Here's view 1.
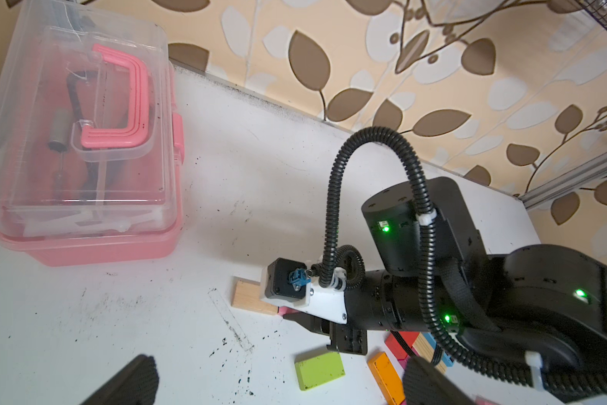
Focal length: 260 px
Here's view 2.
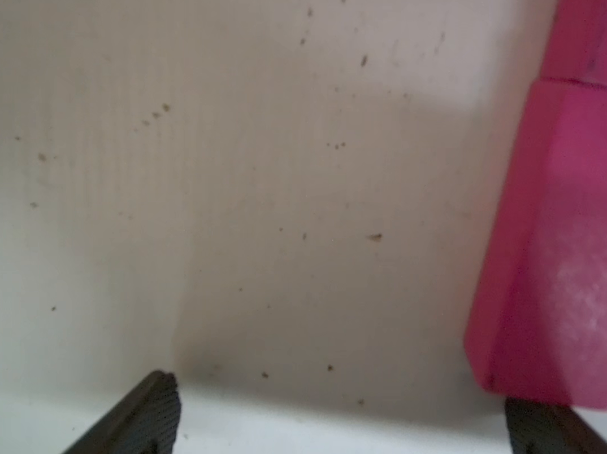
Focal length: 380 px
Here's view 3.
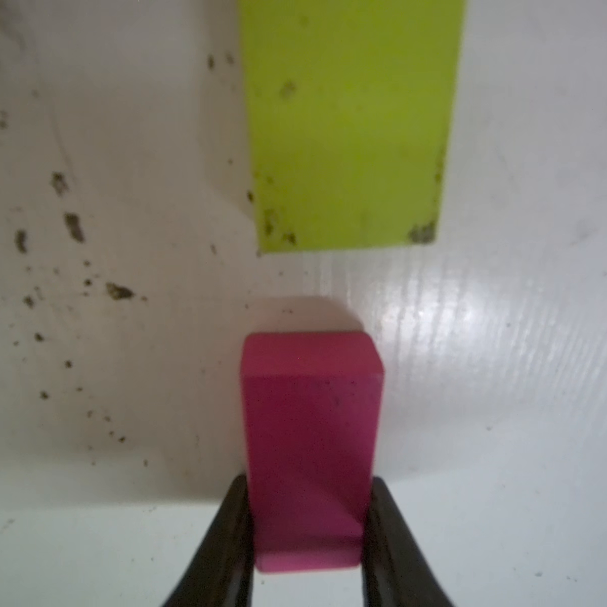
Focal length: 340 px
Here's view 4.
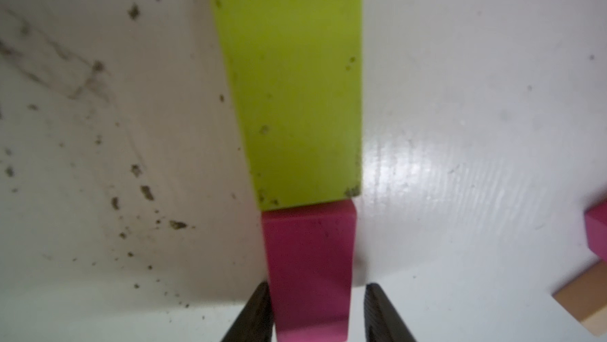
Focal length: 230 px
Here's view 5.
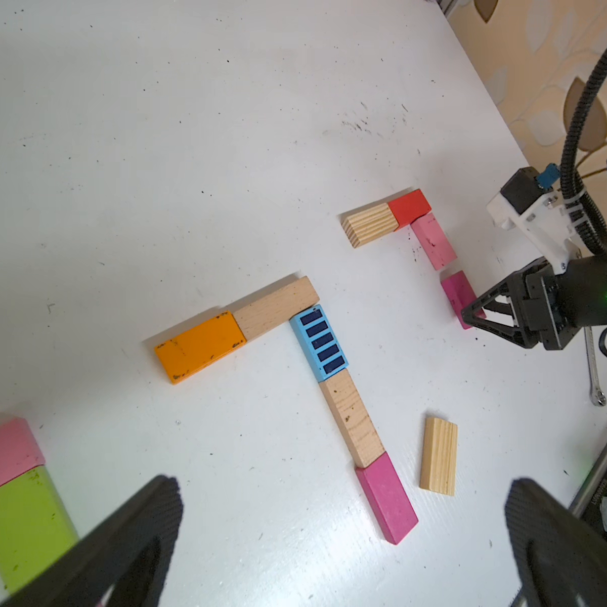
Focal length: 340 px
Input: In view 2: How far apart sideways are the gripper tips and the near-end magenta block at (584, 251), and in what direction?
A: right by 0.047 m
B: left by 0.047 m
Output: A
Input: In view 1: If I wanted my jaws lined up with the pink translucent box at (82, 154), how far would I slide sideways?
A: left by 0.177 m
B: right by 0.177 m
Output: A
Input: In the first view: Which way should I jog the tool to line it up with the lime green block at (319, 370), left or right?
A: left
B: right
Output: B
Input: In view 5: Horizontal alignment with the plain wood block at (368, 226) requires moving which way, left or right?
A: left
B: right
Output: B
